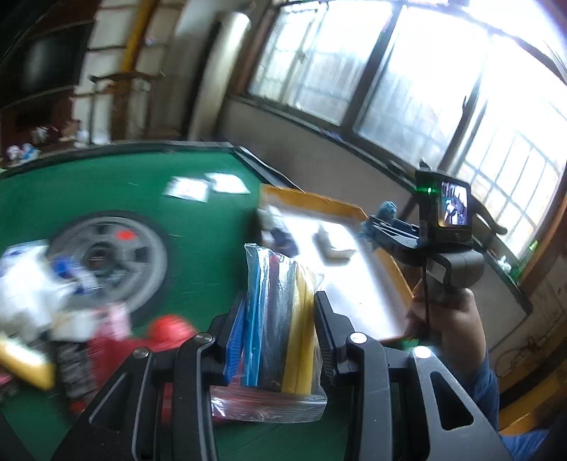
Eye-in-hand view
How much distance separates the camera from the surface at x=195, y=120? In m, please. Answer: 1.72
Which of these is closer to the viewer: the surface at x=192, y=123 or the surface at x=445, y=221? Answer: surface at x=445, y=221
Could you estimate how far the surface at x=132, y=202 is from the camera? In m, please. Answer: 0.33
